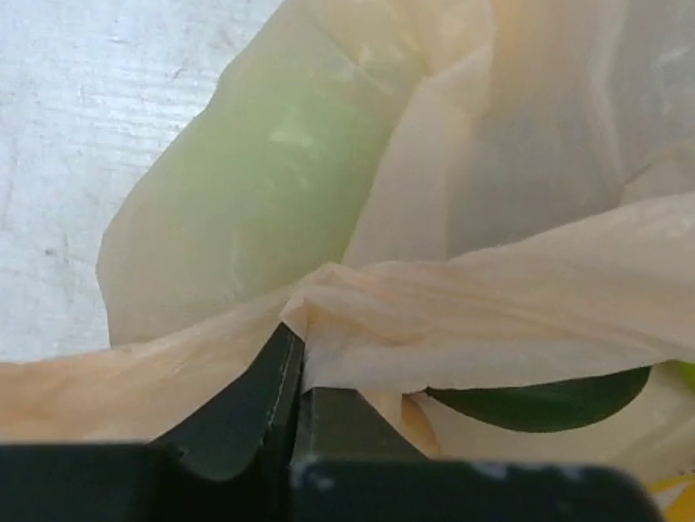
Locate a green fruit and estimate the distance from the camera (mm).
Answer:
(283, 188), 237 mm

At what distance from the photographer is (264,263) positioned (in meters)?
0.238

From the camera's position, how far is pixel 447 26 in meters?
0.232

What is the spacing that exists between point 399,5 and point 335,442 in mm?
196

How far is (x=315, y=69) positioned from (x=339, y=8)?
2.5cm

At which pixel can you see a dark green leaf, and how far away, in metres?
(536,403), 0.204 metres

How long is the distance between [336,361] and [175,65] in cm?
15.8

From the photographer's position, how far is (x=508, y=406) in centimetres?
20.2

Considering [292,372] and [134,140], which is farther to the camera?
[134,140]

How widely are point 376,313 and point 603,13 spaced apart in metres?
0.164

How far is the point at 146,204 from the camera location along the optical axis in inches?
9.34

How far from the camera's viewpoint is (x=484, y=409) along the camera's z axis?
7.94 inches

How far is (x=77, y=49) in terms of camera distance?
22.9cm

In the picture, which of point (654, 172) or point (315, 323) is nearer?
point (315, 323)

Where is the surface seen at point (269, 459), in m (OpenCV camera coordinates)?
(-0.009, 0.024, 0.072)

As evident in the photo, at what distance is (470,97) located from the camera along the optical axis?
23.2 cm

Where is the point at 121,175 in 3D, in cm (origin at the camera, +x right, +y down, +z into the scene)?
(-8.9, -3.4, 23.5)

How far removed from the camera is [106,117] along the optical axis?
232 mm
